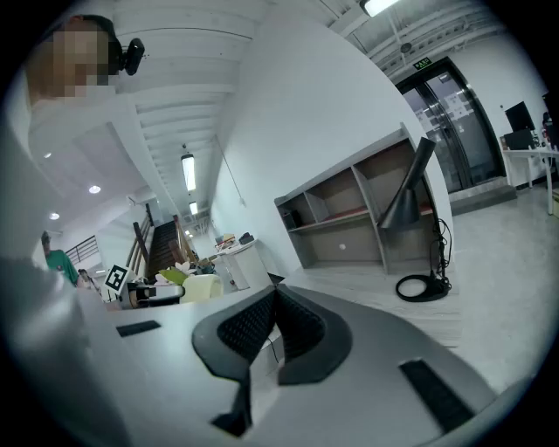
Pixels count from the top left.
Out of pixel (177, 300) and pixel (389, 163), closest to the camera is pixel (177, 300).
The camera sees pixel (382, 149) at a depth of 383mm.
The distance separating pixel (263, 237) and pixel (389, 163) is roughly 1596mm.
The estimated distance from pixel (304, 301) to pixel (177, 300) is 305mm.
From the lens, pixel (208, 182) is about 3405mm away.
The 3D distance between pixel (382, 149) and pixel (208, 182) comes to 3936mm.
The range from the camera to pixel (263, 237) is 1810mm.
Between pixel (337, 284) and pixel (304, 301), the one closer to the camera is pixel (304, 301).
